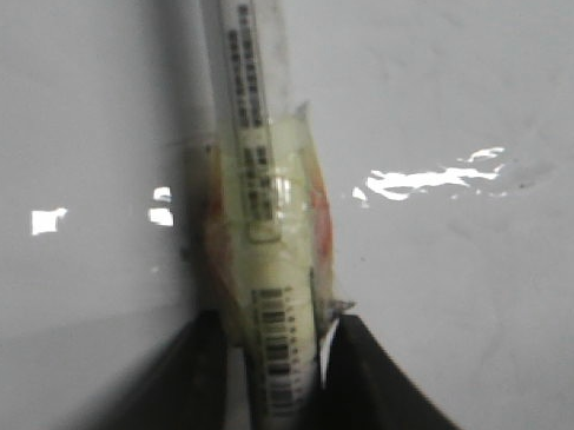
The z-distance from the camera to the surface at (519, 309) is 0.167 m.
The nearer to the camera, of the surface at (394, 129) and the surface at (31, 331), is the surface at (31, 331).
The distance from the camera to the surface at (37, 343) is 0.111 m.
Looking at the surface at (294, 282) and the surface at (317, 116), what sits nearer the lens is the surface at (294, 282).
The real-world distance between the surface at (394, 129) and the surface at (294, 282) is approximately 0.061 m.
